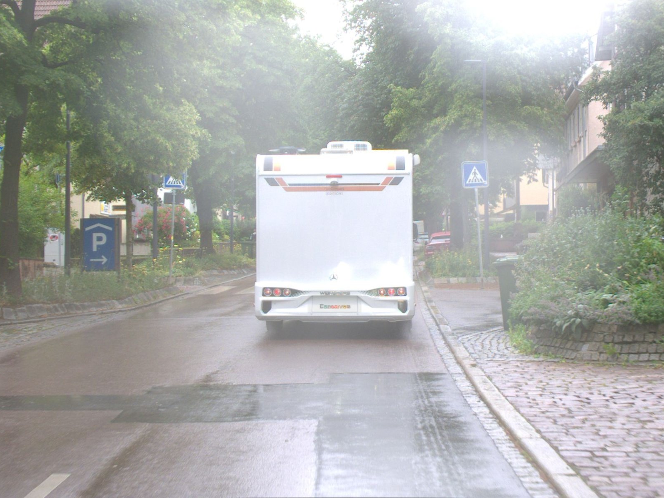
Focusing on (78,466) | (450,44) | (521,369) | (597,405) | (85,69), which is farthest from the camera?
(450,44)

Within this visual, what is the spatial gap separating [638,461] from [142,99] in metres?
21.7

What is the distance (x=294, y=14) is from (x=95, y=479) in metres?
44.1

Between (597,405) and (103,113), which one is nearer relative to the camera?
(597,405)

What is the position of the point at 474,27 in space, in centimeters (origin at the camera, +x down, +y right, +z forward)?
(-700, 451, 4509)

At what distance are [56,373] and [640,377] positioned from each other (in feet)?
20.6

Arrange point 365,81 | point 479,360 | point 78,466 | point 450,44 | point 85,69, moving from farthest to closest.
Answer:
1. point 365,81
2. point 450,44
3. point 85,69
4. point 479,360
5. point 78,466

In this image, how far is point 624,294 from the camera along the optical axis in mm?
16389

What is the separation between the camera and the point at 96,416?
11.9m

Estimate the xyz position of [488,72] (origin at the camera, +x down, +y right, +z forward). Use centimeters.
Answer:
(-533, 475, 4311)

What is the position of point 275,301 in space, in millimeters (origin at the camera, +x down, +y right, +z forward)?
(709, -770, 19431)

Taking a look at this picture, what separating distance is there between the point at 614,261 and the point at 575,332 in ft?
5.37

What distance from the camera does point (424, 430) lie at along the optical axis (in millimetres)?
19413

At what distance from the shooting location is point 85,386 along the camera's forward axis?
14122mm

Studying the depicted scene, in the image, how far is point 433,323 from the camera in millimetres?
23069

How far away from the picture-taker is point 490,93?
42835 mm

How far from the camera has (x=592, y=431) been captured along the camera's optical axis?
1055 cm

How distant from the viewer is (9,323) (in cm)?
2393

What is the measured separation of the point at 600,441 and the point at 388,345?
30.4 ft

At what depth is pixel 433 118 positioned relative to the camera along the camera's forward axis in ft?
143

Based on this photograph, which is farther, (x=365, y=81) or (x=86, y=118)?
(x=365, y=81)

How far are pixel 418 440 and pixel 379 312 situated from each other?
1807mm

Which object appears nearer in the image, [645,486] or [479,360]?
[645,486]
